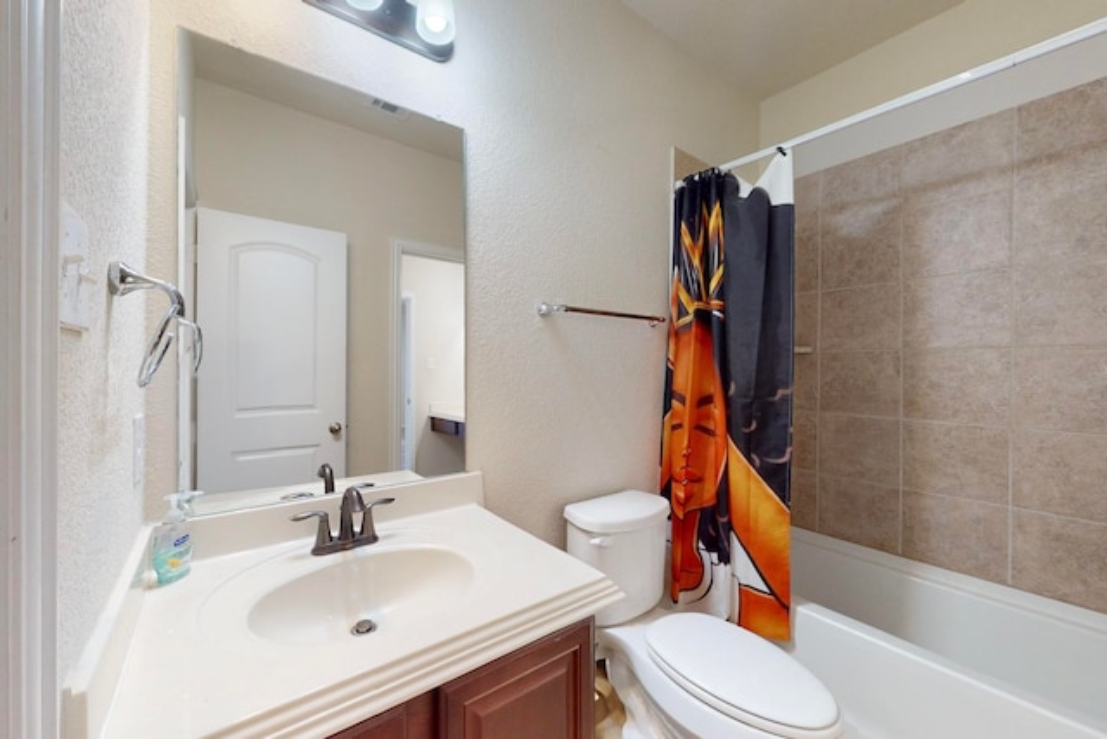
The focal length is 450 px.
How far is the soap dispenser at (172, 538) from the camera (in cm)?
83.1
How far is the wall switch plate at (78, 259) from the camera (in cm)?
46.5
